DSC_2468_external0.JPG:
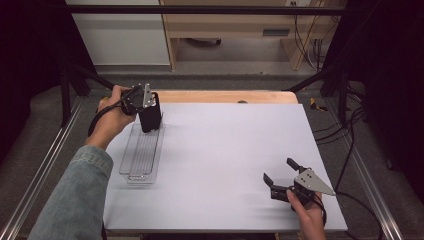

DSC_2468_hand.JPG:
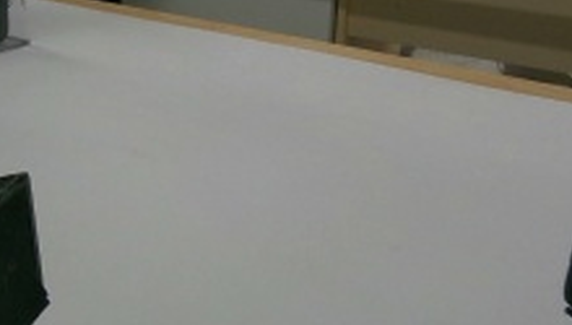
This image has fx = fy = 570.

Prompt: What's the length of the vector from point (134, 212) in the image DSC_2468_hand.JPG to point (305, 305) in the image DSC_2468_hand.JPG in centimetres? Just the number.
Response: 9.5

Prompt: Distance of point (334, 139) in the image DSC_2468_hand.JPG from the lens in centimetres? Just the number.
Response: 33.2

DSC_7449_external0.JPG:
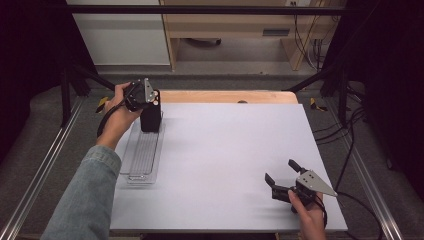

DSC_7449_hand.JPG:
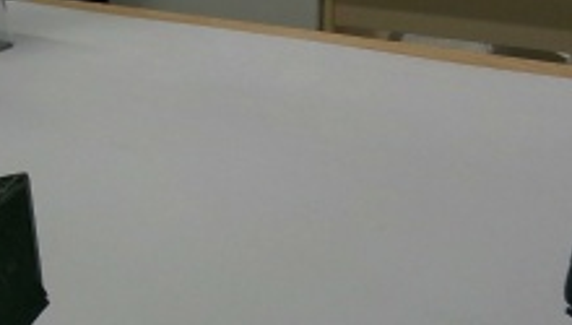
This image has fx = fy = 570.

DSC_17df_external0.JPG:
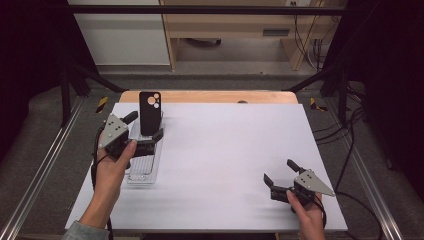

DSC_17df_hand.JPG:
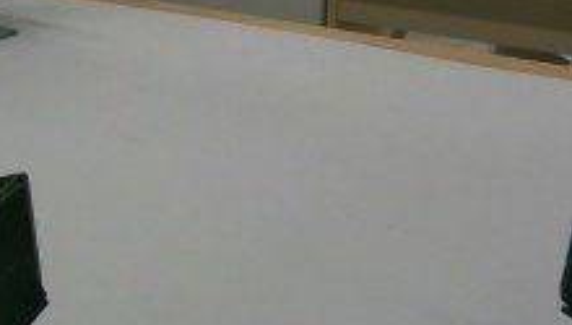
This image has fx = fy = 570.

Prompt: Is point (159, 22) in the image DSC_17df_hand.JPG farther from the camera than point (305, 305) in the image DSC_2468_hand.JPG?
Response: Yes

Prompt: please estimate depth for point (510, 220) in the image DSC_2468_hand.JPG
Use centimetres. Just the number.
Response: 26.5

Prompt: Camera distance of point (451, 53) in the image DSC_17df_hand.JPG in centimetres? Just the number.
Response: 47.6

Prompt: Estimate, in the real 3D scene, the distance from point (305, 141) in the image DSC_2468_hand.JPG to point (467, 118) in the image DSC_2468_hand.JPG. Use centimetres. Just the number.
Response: 11.1

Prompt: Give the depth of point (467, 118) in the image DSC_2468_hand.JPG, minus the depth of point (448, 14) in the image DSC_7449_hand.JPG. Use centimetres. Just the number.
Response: -106.7

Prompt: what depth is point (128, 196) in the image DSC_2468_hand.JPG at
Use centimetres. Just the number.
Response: 26.9

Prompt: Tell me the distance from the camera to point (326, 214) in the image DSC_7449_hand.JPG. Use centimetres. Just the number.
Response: 25.2

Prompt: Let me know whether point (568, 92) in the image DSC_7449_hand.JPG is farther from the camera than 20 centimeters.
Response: Yes

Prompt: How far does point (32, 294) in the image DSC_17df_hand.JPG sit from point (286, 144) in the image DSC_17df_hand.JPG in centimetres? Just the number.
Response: 22.4

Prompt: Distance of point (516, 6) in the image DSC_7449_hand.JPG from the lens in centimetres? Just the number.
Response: 135.0

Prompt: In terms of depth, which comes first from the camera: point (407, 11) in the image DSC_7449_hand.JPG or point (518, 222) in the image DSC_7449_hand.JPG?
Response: point (518, 222) in the image DSC_7449_hand.JPG

